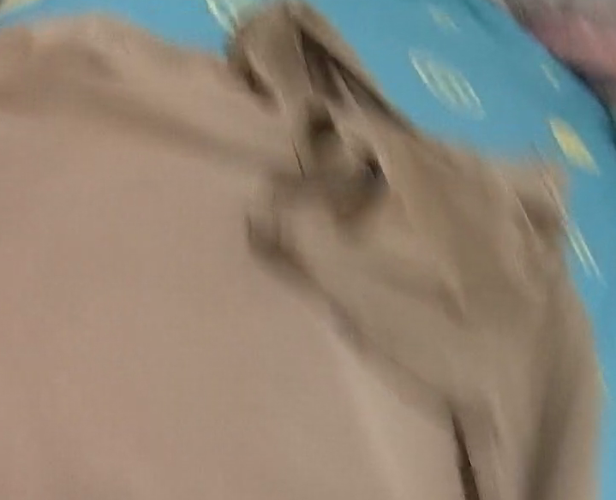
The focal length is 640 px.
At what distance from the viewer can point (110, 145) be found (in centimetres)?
31.1

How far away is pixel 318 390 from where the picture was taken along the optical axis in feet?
0.853

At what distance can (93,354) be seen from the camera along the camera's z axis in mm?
229

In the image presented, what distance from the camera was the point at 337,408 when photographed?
257mm

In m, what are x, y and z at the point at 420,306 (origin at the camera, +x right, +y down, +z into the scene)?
(0.057, 0.028, 0.323)

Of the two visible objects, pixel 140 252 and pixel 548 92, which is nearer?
pixel 140 252

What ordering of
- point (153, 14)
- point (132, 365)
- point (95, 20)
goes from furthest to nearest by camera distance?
1. point (153, 14)
2. point (95, 20)
3. point (132, 365)

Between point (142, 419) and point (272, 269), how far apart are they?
0.335 ft

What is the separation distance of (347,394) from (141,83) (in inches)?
8.21

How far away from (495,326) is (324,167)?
0.419 feet

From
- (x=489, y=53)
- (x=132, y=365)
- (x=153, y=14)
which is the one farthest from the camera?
(x=489, y=53)

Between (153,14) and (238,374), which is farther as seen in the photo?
(153,14)

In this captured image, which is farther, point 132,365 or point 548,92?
point 548,92

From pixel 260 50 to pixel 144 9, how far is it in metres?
0.127

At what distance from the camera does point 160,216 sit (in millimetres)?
291

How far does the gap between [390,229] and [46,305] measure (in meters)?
0.179

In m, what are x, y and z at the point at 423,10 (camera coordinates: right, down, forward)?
(0.125, -0.291, 0.717)

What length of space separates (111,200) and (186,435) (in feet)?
0.400

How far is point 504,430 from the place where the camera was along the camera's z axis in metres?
0.289

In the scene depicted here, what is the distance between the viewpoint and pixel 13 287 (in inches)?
9.31

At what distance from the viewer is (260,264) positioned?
295 mm

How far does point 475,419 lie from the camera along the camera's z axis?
0.285 metres

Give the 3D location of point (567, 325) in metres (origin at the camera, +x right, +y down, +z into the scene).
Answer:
(0.161, 0.043, 0.372)
